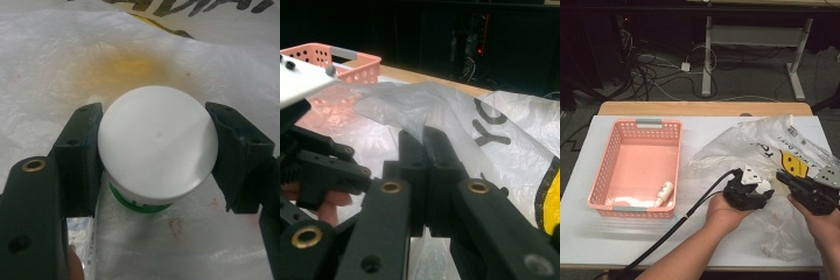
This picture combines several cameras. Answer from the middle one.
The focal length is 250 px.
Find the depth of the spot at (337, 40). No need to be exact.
1.3 m
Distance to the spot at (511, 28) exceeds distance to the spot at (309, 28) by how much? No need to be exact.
0.5 m
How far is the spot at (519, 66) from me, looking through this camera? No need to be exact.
1.7 m
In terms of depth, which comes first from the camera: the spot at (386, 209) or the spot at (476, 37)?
the spot at (386, 209)
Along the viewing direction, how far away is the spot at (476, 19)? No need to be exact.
1.8 m
